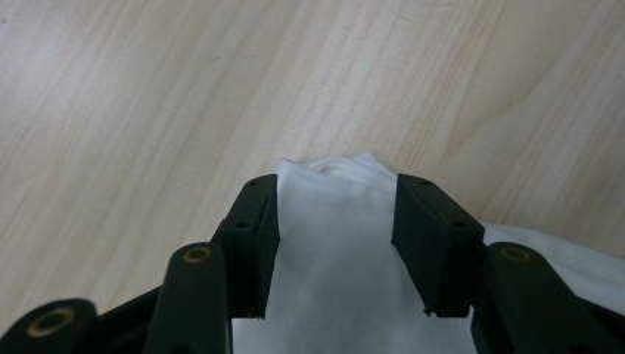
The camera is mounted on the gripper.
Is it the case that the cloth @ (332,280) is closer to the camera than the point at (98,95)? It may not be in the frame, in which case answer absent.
Yes
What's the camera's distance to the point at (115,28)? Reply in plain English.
15.6 centimetres, roughly.
